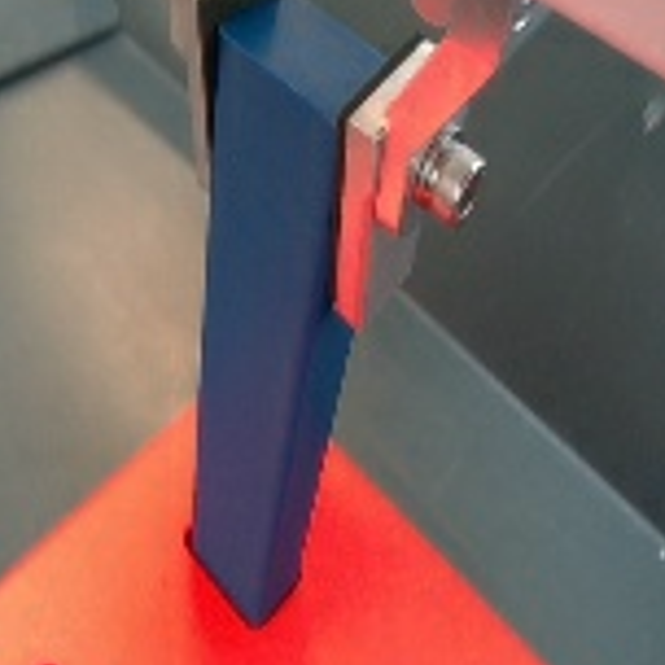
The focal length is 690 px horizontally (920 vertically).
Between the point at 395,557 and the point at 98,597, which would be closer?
the point at 98,597

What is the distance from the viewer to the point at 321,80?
0.123 meters

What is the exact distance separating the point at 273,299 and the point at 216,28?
42 mm

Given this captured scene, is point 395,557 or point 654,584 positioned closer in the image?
point 395,557

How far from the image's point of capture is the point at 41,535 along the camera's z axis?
26.2 centimetres

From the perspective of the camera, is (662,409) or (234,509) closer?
(234,509)

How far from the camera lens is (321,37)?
131 mm

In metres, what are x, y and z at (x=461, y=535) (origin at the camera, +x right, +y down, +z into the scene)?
(0.055, 0.066, 0.301)

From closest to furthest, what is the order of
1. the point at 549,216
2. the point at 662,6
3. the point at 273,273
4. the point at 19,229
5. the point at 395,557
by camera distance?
the point at 662,6 → the point at 273,273 → the point at 395,557 → the point at 549,216 → the point at 19,229

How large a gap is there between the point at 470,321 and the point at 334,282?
226 millimetres

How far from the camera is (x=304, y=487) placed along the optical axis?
0.184 meters

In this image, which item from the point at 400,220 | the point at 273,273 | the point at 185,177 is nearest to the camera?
the point at 400,220

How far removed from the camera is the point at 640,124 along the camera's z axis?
295 mm

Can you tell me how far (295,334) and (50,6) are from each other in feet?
1.212

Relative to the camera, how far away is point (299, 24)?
132mm

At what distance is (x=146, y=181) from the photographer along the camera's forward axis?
15.20 inches

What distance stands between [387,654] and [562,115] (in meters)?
0.195

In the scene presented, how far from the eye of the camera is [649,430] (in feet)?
1.035

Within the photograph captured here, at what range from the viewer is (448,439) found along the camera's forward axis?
1.077 ft

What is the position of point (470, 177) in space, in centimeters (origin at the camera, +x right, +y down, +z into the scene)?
(2.2, -1.9, 11.6)

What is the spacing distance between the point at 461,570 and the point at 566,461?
0.252 ft

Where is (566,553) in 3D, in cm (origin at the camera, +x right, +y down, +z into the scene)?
(10.1, 7.3, 30.7)

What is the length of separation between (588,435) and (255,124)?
251 millimetres
